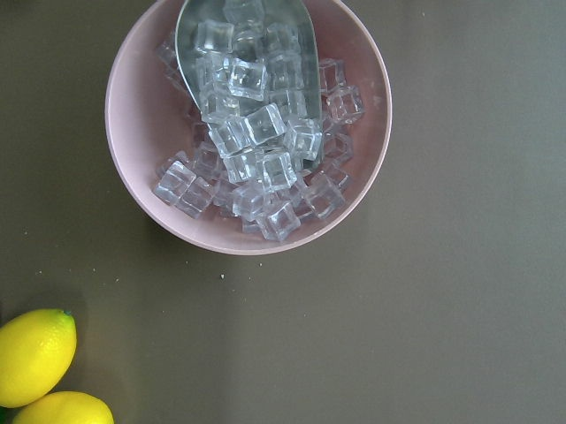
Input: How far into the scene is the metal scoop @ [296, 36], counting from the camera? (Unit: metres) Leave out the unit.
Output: 0.287
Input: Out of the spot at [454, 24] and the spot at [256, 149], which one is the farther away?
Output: spot at [454, 24]
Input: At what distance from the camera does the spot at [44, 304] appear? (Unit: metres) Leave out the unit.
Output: 0.384
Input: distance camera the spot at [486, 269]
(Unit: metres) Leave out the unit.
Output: 0.375
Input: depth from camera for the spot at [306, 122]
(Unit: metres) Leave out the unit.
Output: 0.293
